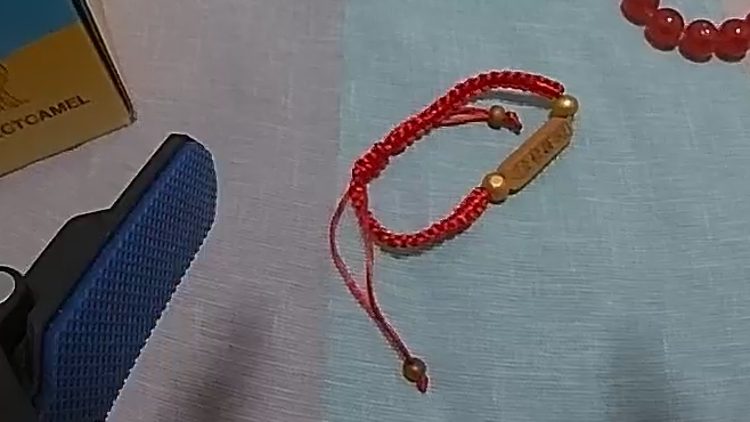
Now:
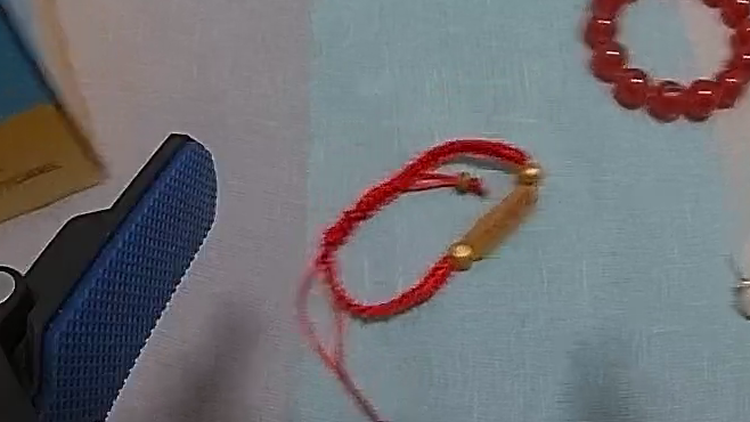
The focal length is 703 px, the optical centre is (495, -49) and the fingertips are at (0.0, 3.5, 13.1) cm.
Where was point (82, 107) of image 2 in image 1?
[112, 48]
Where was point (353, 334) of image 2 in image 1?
[385, 266]
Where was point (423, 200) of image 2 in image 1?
[457, 134]
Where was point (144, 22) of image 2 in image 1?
out of view
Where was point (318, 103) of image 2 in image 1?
[353, 44]
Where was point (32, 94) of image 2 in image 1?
[65, 12]
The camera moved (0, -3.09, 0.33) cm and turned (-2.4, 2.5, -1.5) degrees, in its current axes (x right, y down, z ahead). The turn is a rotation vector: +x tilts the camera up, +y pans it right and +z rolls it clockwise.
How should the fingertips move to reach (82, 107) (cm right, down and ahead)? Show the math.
Match in image 1: (112, 48)
Lens distortion: too large to triangulate
Depth by eye: about 19.9 cm
Right of the camera: about -13.6 cm
Down from the camera: about 5.2 cm
From the fingertips = (right, down, depth) - fingertips = (-13.6, 5.2, 19.9) - (0.0, 3.5, 13.1) = (-13.6, 1.7, 6.8) cm
Would the fingertips close on that exact spot? no
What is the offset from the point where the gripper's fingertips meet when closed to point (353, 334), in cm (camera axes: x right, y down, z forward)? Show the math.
Match in image 1: (385, 266)
Lens distortion: too large to triangulate
Depth by eye: about 18.0 cm
Right of the camera: about -4.1 cm
Down from the camera: about 11.2 cm
From the fingertips = (right, down, depth) - fingertips = (-4.1, 11.2, 18.0) - (0.0, 3.5, 13.1) = (-4.1, 7.7, 4.9) cm
Would the fingertips close on that exact spot? no
